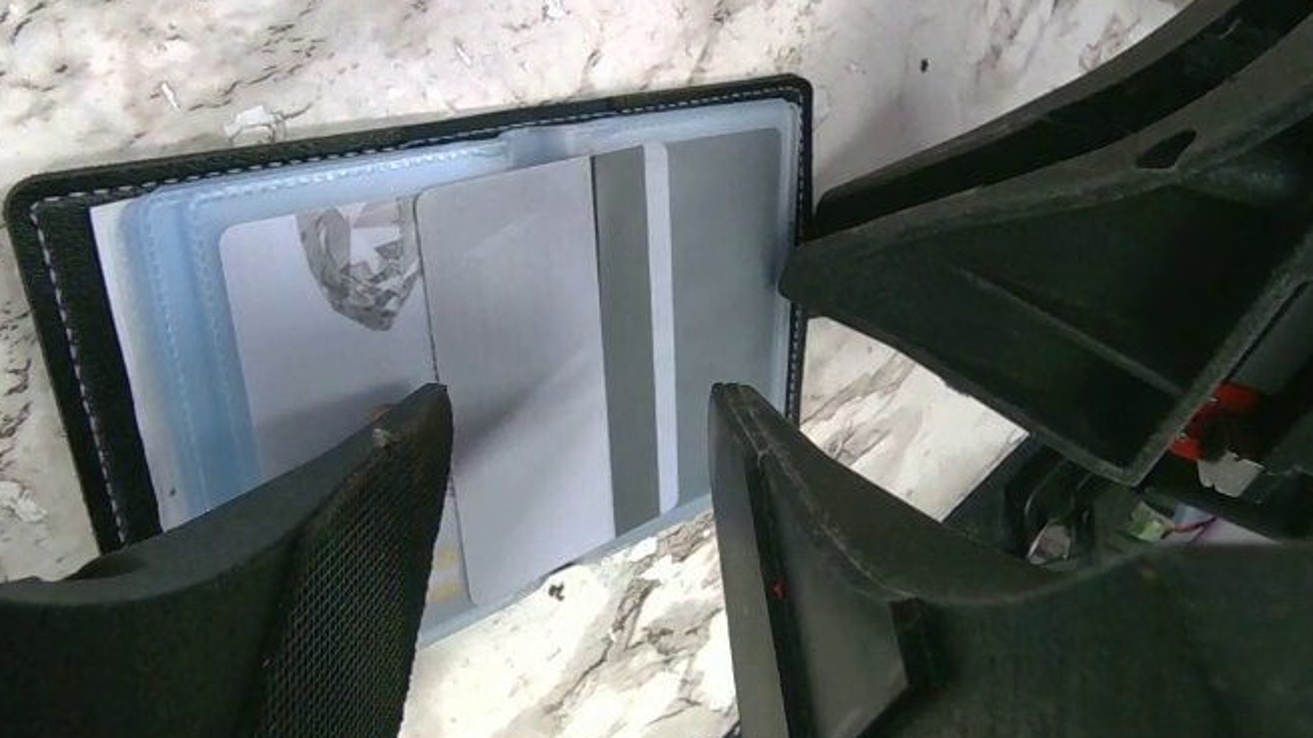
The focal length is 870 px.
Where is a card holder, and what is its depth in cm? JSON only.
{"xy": [209, 313], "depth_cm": 14.0}
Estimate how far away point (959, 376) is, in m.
0.183
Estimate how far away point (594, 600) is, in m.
0.211
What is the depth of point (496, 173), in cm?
16.3
